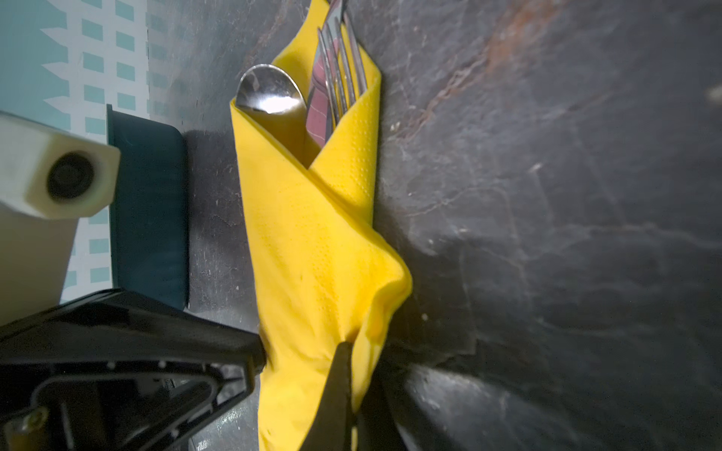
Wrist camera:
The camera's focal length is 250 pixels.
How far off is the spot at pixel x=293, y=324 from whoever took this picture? 0.107 meters
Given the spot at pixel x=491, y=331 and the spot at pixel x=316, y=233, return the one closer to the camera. The spot at pixel x=491, y=331
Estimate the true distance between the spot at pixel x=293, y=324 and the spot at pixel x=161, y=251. 0.253 meters
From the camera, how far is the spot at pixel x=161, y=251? 0.278 meters
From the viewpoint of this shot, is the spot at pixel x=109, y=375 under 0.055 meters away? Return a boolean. False
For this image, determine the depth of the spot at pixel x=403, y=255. 0.084 meters
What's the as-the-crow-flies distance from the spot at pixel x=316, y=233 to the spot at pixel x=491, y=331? 0.062 meters
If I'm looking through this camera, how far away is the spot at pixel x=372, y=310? 0.077 meters
